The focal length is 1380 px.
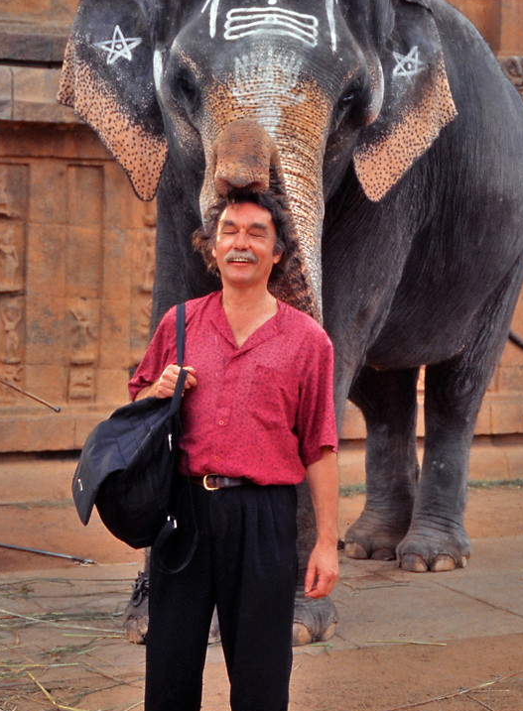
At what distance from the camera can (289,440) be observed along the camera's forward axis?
118 inches

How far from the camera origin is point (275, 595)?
2955mm

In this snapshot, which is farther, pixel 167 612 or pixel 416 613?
pixel 416 613

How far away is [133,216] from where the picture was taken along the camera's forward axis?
315 inches

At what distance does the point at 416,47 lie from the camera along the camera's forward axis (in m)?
4.65

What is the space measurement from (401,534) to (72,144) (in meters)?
3.05

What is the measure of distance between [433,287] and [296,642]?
169 centimetres

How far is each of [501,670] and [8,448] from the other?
3981mm

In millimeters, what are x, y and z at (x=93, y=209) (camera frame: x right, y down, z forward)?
(-956, -831, 7912)

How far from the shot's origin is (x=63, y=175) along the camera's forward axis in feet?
25.6

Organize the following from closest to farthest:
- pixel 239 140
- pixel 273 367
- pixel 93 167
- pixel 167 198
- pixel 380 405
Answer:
pixel 273 367
pixel 239 140
pixel 167 198
pixel 380 405
pixel 93 167

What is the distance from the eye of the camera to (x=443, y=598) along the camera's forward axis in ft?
17.1

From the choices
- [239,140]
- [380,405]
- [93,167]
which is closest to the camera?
[239,140]

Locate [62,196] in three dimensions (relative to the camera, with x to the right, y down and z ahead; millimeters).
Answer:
(-1124, -894, 7826)

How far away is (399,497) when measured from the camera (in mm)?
6251

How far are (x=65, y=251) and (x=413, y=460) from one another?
2.58 m

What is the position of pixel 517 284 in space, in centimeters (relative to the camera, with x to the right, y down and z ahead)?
(117, -33, 630)

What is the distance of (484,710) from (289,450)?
1361 millimetres

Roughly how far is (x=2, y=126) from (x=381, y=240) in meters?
3.44

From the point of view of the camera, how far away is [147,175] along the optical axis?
456 cm

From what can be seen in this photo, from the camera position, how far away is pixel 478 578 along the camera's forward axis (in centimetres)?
559

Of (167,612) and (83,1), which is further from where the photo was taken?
(83,1)
